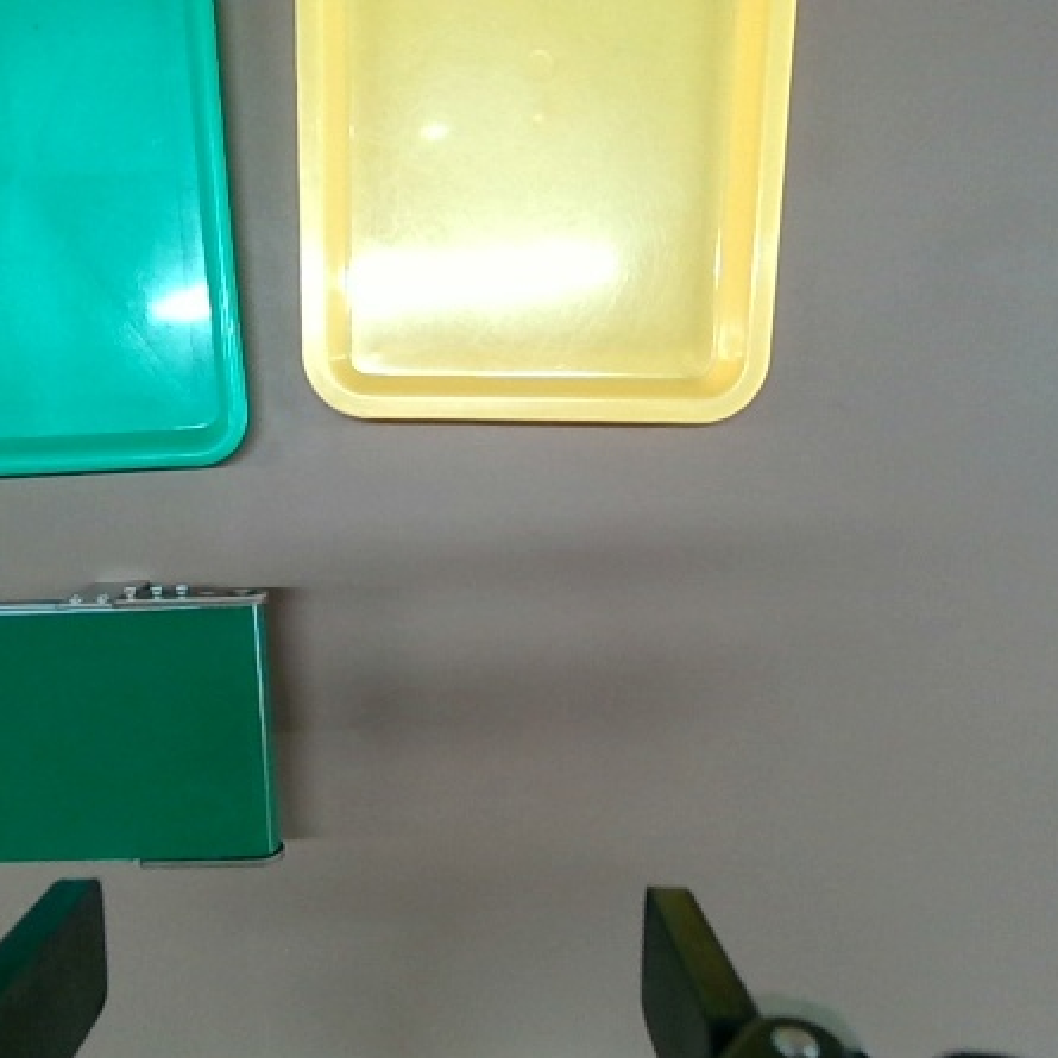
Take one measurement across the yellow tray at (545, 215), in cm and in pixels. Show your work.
Physical size ≈ 26.7 cm
Opposite edges: (300, 212), (781, 212)
Size in the image = 781 - 300 = 481 px
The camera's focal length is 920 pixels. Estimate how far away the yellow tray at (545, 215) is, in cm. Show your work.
Distance = focal length · physical size / size in the image = 920 · 26.7 / 481 = 51.1 cm
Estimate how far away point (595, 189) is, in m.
0.523
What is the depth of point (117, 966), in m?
0.620
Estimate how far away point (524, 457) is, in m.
0.553
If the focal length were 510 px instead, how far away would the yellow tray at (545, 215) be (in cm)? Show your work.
Distance = focal length · physical size / size in the image = 510 · 26.7 / 481 = 28.3 cm
